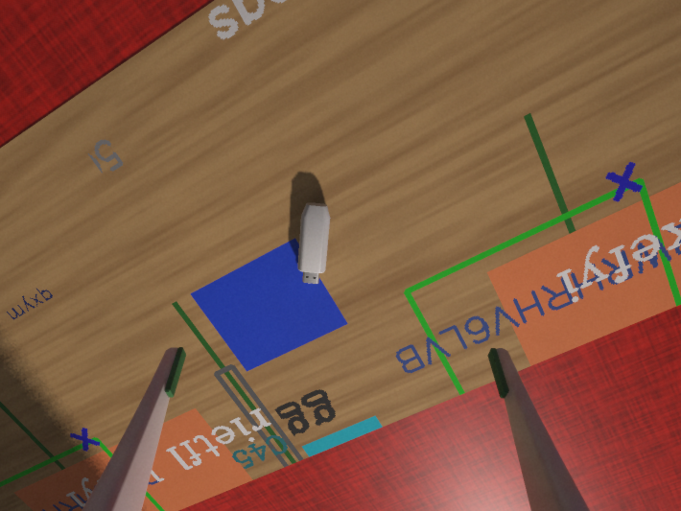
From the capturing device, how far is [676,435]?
240 millimetres

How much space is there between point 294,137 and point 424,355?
13.3cm

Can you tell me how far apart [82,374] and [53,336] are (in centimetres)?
2.7

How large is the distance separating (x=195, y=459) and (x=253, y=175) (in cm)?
18.2

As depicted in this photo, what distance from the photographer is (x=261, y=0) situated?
0.560 ft

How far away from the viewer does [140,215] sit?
20.4 cm

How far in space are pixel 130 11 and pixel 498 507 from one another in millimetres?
336

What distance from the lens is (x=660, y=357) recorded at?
0.730ft

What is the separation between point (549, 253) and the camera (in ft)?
0.67

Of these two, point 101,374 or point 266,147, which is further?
point 101,374

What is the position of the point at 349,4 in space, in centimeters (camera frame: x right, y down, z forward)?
(0.4, -10.4, 17.0)

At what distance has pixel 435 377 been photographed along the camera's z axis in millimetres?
231

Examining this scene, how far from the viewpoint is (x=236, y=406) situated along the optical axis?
242 mm

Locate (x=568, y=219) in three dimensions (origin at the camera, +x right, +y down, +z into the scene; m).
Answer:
(0.109, -0.017, 0.198)

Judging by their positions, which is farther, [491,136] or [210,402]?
[210,402]

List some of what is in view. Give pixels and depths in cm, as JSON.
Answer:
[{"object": "plug", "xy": [314, 242], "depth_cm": 19.7}]

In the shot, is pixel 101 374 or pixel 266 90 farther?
pixel 101 374

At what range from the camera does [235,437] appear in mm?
250
